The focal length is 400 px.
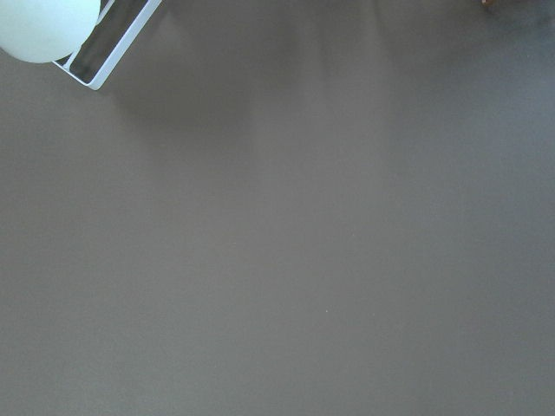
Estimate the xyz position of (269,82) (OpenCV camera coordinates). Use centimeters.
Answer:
(-0.7, -10.3, 32.5)

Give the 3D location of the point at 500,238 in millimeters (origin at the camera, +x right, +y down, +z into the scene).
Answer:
(179, 23, 324)

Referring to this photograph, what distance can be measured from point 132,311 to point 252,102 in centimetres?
19.8

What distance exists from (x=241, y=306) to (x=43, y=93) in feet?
0.781

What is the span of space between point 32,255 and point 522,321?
0.405 m

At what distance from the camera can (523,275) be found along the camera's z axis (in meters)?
0.325

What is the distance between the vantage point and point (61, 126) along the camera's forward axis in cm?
33.0

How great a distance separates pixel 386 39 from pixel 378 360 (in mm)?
260

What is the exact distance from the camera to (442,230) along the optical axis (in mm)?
325

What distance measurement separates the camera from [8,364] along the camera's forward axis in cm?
33.7

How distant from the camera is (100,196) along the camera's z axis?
33.1 centimetres

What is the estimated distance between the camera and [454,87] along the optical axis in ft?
1.055

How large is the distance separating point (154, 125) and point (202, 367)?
20.2cm

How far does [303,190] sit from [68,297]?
0.701ft

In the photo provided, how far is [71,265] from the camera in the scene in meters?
0.333

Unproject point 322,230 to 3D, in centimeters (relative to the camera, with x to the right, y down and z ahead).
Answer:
(3.6, 1.7, 32.7)

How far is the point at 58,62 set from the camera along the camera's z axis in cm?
32.4

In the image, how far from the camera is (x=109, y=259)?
332mm
